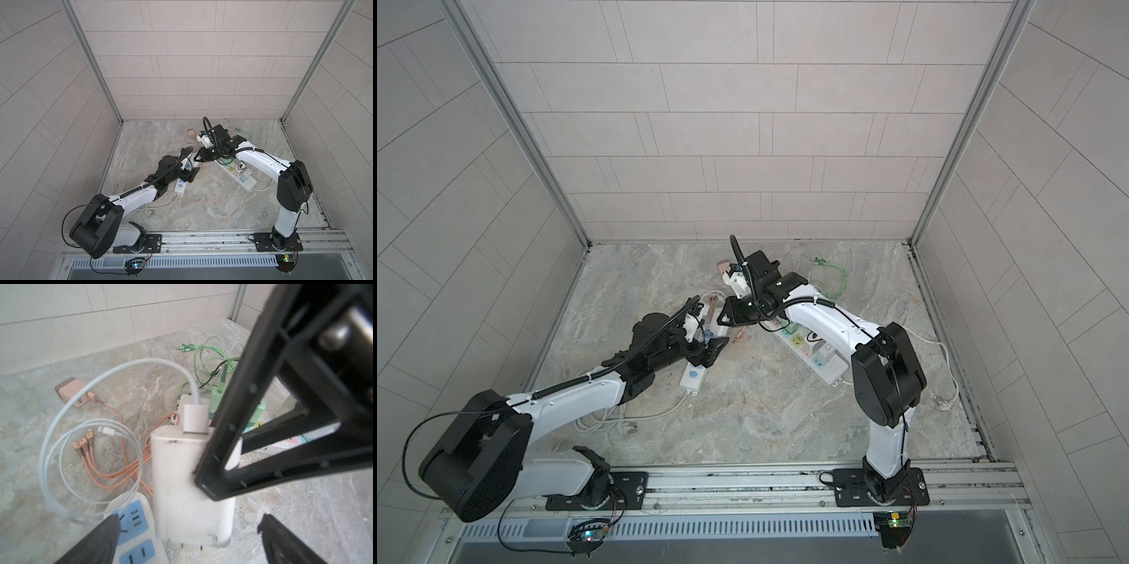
Q: the depth at point (203, 370), in inches? Use a full sentence.
A: The range from the camera to point (203, 370) is 16.7 inches.
Q: Work out how far the white charger seen at (185, 478) is from the power strip seen at (132, 516). Report lengths in inches. Use a full sentence.
A: The Euclidean distance from the white charger seen at (185, 478) to the power strip seen at (132, 516) measures 5.4 inches.
Q: Tell me if the white charger seen at (185, 478) is nearer to the camera than 1.7 inches.
A: nope
Q: In three-dimensional space, how far apart are point (189, 296) and point (256, 528), in inches? Use a full sentence.
A: Going straight from point (189, 296) to point (256, 528) covers 24.8 inches.
Q: Can you tell how far the power strip seen at (132, 516) is from the camera, in inches? Use a full sentence.
A: The camera's distance to the power strip seen at (132, 516) comes out to 7.0 inches.
